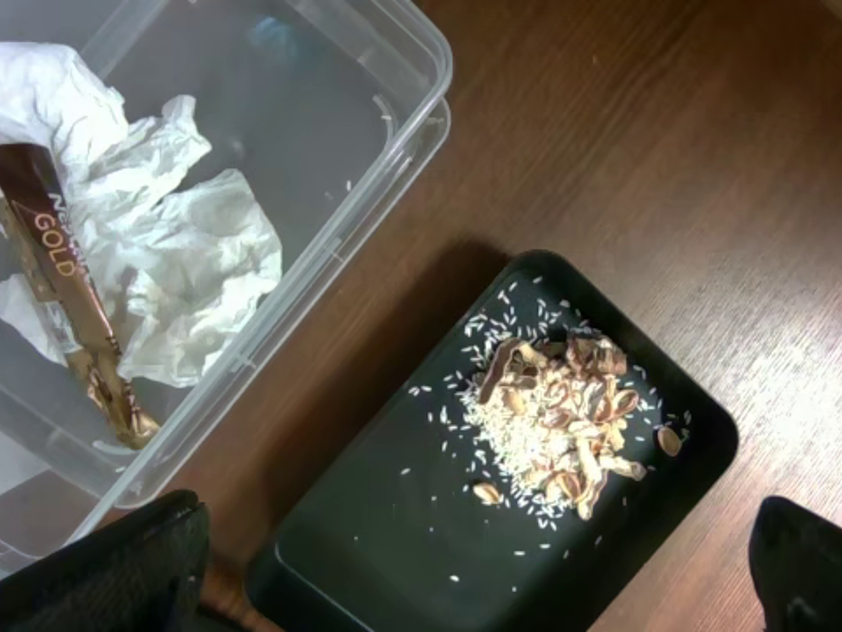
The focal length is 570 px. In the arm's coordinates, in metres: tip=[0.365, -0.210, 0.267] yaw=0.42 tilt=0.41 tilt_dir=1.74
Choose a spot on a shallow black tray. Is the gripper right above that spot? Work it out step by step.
Shallow black tray: at (388, 529)
Where the gripper would land: (433, 356)
Offset right in the picture ≈ -0.029 m
Offset up in the picture ≈ -0.114 m
Picture right, in the arm's axes = (cos(yaw), sin(yaw)) = (cos(0.42), sin(0.42)) = (0.913, 0.408)
Picture up, in the arm's axes = (-sin(yaw), cos(yaw)) = (-0.408, 0.913)
Move = offset right · picture right + offset up · picture up = -0.029 · (0.913, 0.408) + (-0.114) · (-0.408, 0.913) = (0.020, -0.116) m
Target = tip + move = (0.365, -0.210) + (0.020, -0.116) = (0.385, -0.326) m
Distance to move = √(0.020² + (-0.116)²) = 0.118 m
Lined up (within 0.02 m)? 0.118 ≥ 0.02, so no
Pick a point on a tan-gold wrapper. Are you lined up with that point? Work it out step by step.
Tan-gold wrapper: at (14, 167)
Where the gripper would land: (433, 356)
Offset right in the picture ≈ -0.206 m
Offset up in the picture ≈ 0.100 m
Picture right, in the arm's axes = (cos(yaw), sin(yaw)) = (cos(0.42), sin(0.42)) = (0.913, 0.408)
Picture up, in the arm's axes = (-sin(yaw), cos(yaw)) = (-0.408, 0.913)
Move = offset right · picture right + offset up · picture up = -0.206 · (0.913, 0.408) + 0.100 · (-0.408, 0.913) = (-0.229, 0.007) m
Target = tip + move = (0.365, -0.210) + (-0.229, 0.007) = (0.136, -0.203) m
Distance to move = √((-0.229)² + 0.007²) = 0.229 m
Lined up (within 0.02 m)? 0.229 ≥ 0.02, so no
